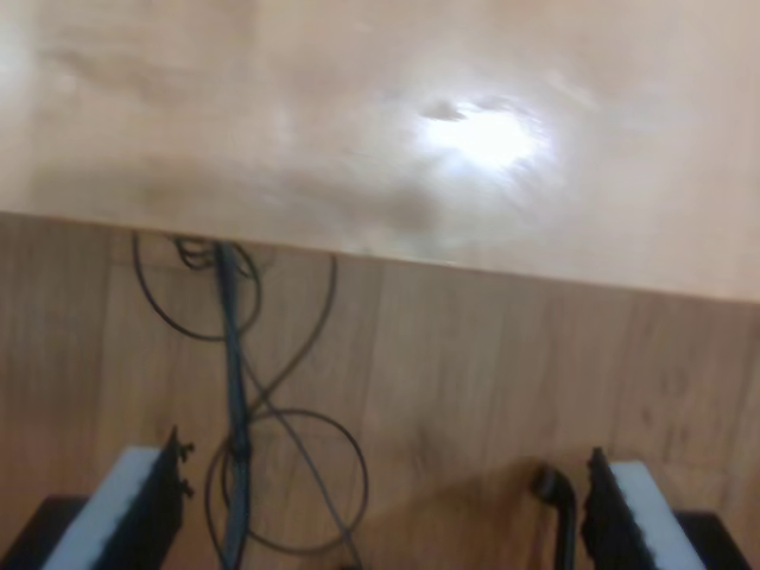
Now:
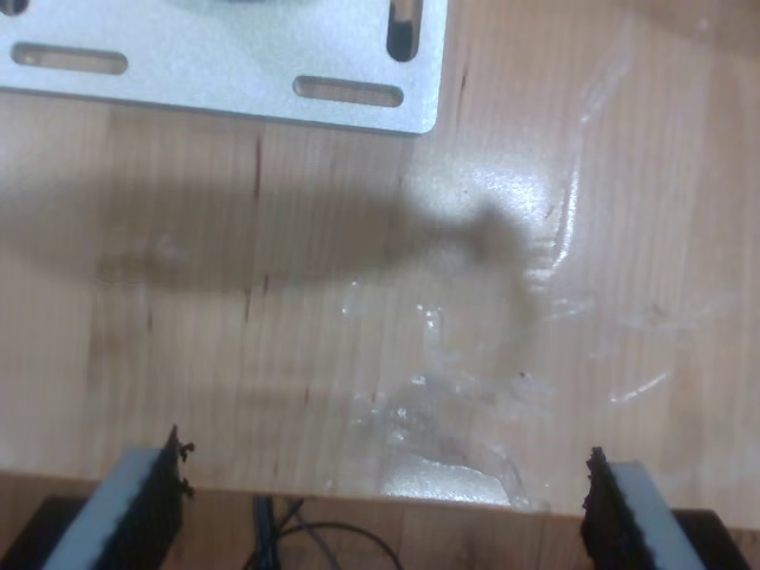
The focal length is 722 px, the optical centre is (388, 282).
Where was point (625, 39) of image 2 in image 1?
out of view
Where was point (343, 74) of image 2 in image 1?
out of view
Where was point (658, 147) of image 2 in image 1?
out of view
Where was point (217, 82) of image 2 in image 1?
out of view
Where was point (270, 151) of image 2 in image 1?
out of view
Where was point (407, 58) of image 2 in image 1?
out of view
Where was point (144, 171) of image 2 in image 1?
out of view
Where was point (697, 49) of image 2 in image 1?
out of view
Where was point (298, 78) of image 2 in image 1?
out of view
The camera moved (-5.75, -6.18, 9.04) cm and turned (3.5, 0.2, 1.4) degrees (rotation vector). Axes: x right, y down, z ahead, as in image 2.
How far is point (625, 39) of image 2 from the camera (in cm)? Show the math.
Same point in image 1: out of view, so can't triangulate
Depth by eye ≈ 21.7 cm
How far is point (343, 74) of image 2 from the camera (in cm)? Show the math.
Same point in image 1: out of view, so can't triangulate
Depth by eye ≈ 20.6 cm
